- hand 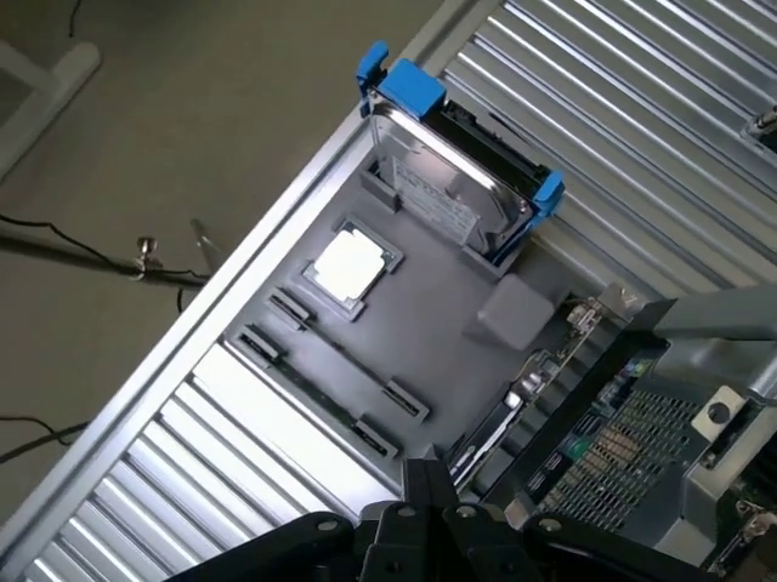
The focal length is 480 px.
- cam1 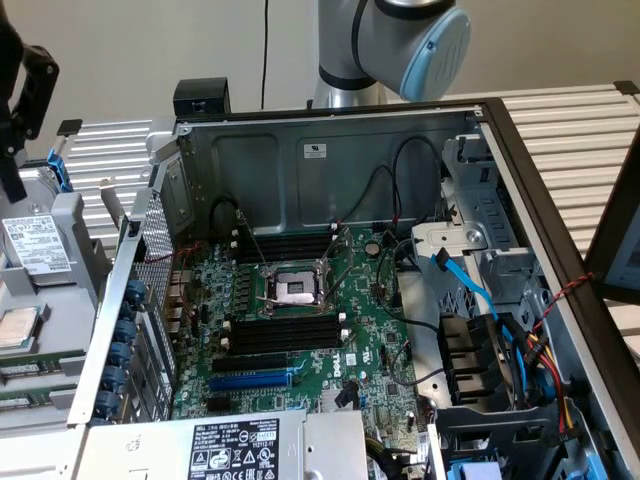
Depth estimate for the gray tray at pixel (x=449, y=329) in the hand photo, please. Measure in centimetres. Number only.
36.1
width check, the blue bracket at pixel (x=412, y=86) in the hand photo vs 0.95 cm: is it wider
yes
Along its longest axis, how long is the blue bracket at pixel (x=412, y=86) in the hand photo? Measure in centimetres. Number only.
2.9
